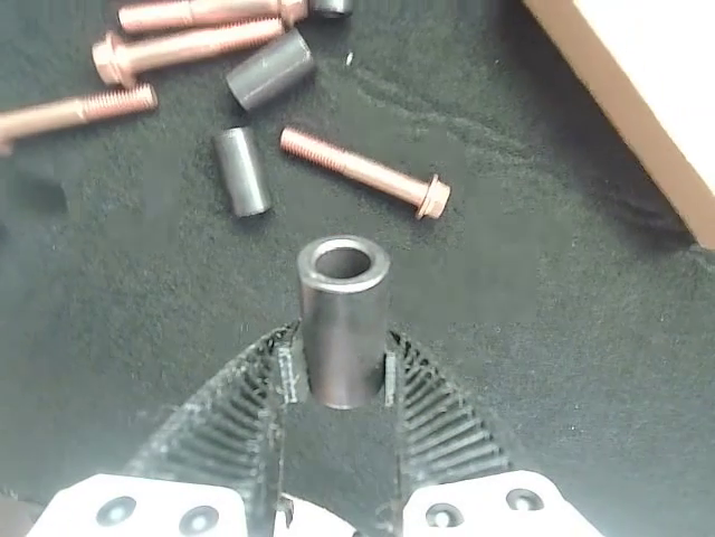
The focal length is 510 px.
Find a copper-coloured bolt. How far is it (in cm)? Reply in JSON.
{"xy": [363, 170], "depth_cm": 22.2}
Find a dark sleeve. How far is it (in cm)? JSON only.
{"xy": [342, 292], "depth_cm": 10.3}
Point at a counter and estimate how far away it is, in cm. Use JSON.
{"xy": [537, 336], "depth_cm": 24.9}
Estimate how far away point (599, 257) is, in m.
0.241
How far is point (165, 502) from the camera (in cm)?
7.4
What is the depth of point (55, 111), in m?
0.218
